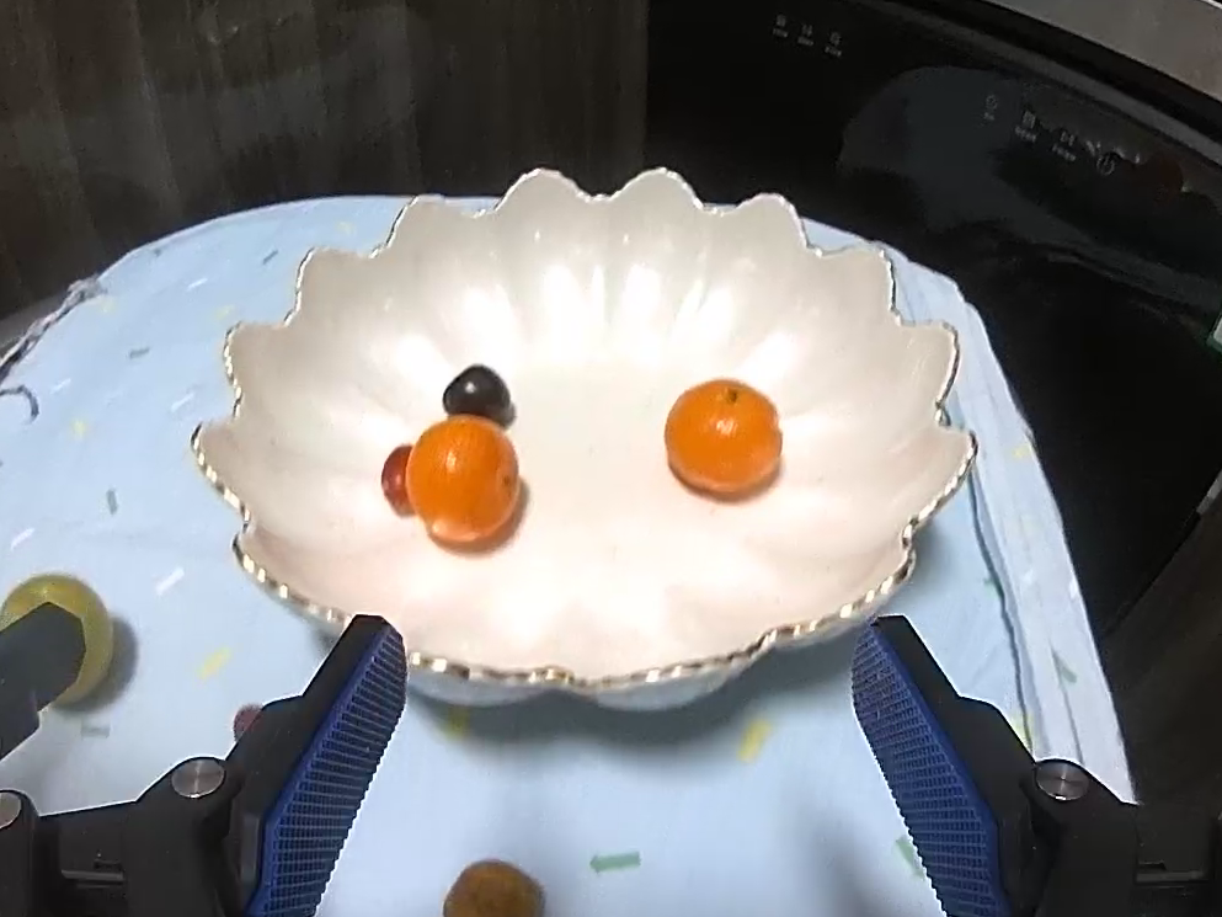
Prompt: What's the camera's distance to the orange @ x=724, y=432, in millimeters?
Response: approximately 280 mm

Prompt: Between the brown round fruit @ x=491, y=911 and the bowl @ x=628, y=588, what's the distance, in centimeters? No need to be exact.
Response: approximately 12 cm

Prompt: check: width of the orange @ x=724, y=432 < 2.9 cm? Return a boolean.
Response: false

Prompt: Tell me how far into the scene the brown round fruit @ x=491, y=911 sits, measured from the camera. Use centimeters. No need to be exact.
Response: approximately 17 cm

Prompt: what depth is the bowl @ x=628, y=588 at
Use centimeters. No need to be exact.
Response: approximately 26 cm

